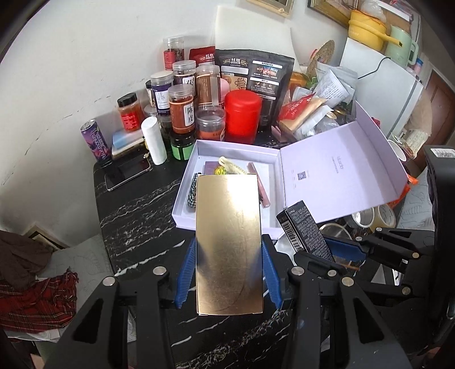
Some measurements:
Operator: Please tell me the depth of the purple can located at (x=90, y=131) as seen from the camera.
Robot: 35.6 centimeters
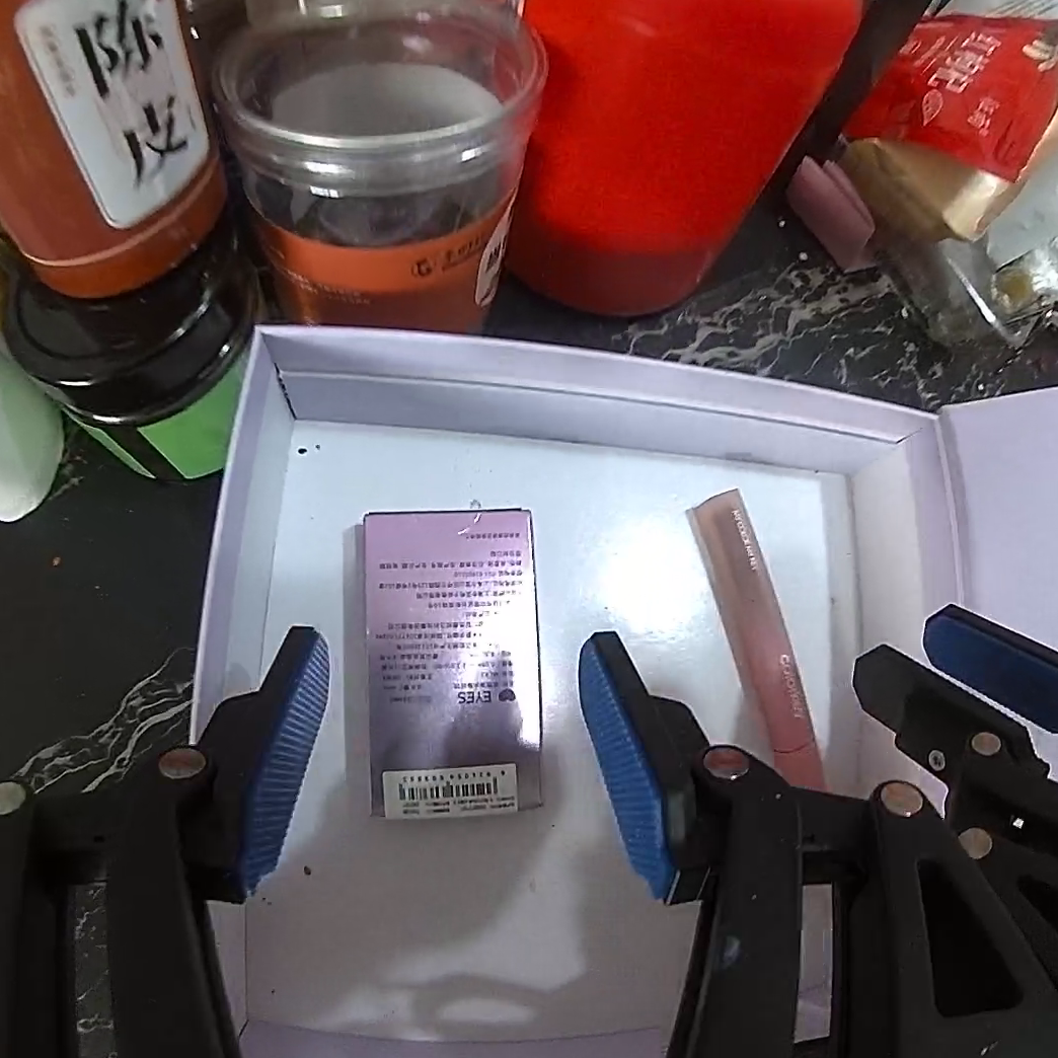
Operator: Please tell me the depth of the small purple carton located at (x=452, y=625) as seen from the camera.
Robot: 17.2 centimeters
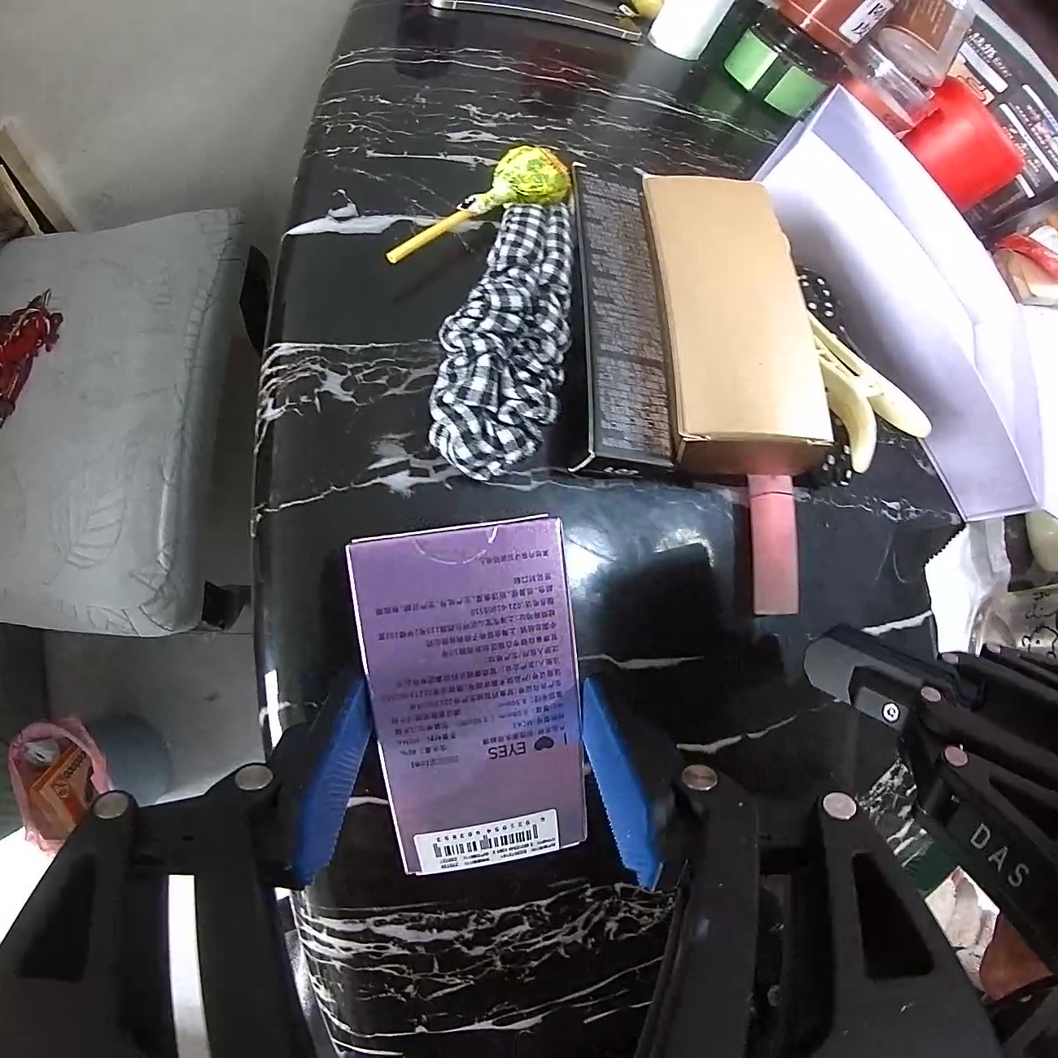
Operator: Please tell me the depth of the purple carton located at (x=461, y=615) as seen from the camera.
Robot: 11.1 centimeters
